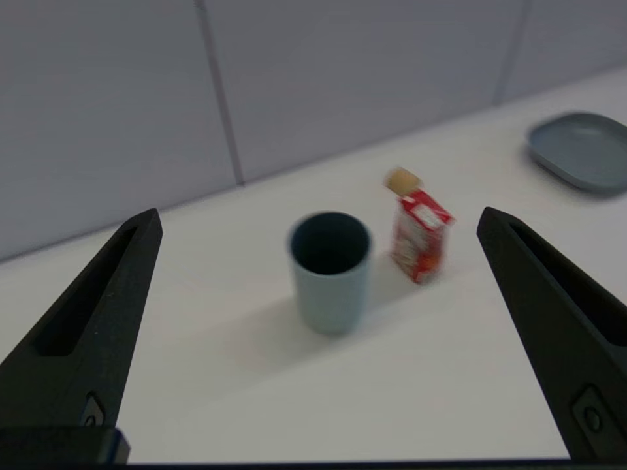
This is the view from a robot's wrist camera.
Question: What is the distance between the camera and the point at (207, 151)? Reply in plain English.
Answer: Looks like 510 millimeters.

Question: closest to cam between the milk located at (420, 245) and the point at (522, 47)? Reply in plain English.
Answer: The nearer one is the milk located at (420, 245).

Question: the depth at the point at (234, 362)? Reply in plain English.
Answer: Its depth is about 400 millimeters.

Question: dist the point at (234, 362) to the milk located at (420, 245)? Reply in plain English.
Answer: Estimated: 212 millimeters.

